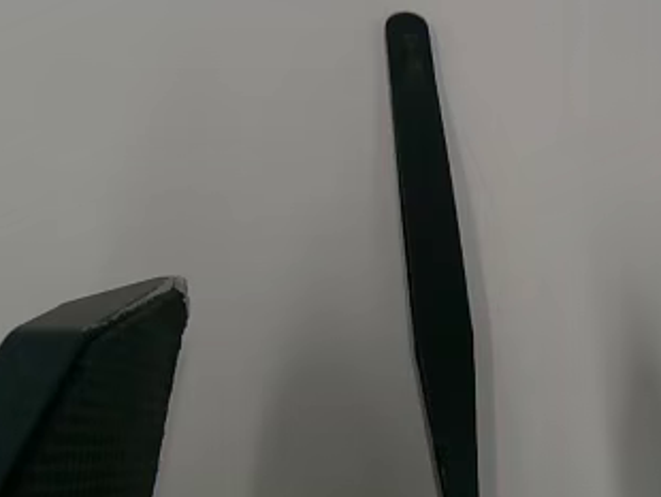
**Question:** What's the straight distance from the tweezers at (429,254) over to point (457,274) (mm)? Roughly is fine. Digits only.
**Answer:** 5

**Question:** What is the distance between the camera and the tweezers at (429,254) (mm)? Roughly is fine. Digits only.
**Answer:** 135

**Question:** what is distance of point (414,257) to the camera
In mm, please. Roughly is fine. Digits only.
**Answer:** 134

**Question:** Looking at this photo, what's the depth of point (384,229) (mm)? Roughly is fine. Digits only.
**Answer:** 138

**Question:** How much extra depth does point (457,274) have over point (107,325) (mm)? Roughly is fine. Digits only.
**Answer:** 54

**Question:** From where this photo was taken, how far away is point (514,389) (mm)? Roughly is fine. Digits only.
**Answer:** 123

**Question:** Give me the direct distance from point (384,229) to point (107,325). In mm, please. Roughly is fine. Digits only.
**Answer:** 66

